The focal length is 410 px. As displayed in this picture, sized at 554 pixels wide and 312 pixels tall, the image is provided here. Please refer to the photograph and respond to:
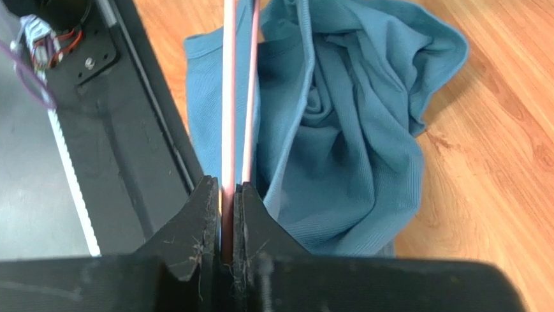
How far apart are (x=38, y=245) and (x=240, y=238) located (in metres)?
0.45

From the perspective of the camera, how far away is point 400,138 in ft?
1.10

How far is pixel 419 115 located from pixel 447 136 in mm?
32

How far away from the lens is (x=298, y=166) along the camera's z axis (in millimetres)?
360

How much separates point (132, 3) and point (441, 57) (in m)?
0.36

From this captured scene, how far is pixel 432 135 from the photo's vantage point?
36.4cm

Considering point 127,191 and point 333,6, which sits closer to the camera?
point 333,6

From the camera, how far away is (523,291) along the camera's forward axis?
0.33 m

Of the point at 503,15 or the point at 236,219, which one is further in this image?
the point at 503,15

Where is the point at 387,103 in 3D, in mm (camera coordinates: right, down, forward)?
(90, -44, 349)

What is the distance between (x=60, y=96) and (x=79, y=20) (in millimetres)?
97

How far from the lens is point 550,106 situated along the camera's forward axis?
345 mm

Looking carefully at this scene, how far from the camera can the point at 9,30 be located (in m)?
0.54

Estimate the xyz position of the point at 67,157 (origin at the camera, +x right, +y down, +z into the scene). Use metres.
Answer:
(-0.248, 0.003, 0.461)

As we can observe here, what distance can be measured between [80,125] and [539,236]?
459 millimetres

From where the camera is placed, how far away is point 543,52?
354mm

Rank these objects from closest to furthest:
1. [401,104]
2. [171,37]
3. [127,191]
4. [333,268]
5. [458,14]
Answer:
[333,268], [401,104], [458,14], [127,191], [171,37]

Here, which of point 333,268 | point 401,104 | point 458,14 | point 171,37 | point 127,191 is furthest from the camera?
point 171,37

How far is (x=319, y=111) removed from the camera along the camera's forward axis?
0.36 m

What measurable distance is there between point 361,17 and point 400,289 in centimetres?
33.8

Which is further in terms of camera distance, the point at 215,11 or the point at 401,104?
the point at 215,11

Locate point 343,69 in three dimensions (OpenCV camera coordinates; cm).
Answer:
(5.7, -7.6, 36.8)

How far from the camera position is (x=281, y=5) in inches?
14.59
